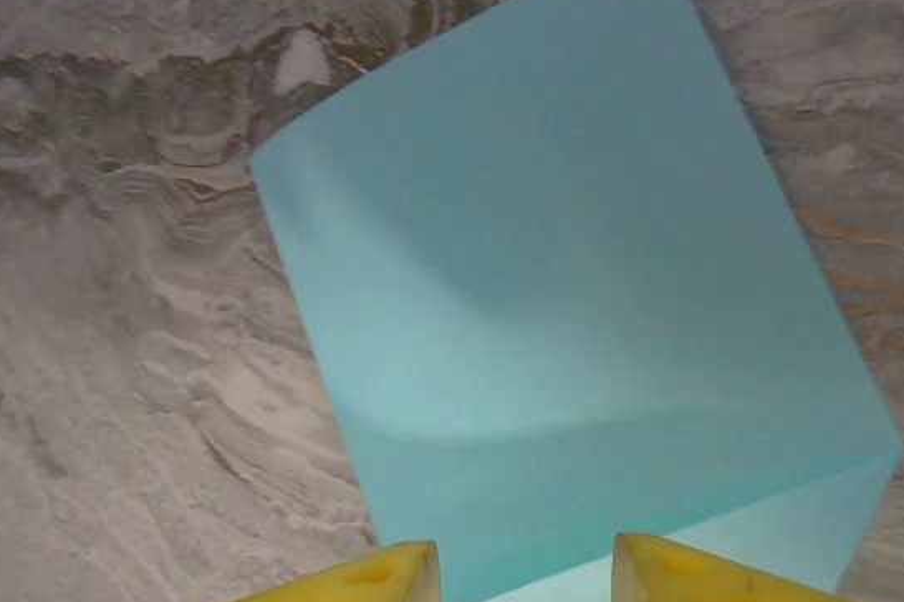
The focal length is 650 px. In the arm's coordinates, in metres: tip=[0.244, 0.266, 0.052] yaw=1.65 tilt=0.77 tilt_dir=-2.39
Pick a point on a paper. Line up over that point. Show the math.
Paper: at (568, 308)
Spot straight below the gripper: (621, 529)
Error right in the picture: about -0.009 m
Error up in the picture: about 0.043 m
Picture right, in the arm's axes = (cos(yaw), sin(yaw)) = (cos(1.65), sin(1.65)) = (-0.079, 0.997)
Picture up, in the arm's axes = (-sin(yaw), cos(yaw)) = (-0.997, -0.079)
Move = error right * picture right + error up * picture up = -0.009 * (-0.079, 0.997) + 0.043 * (-0.997, -0.079) = (-0.042, -0.012) m
New position = tip + move = (0.244, 0.266) + (-0.042, -0.012) = (0.202, 0.254) m
Distance to move = sqrt((-0.042)^2 + (-0.012)^2) = 0.044 m
Lined up before moving (within 0.02 m)? 0.044 >= 0.02, so no
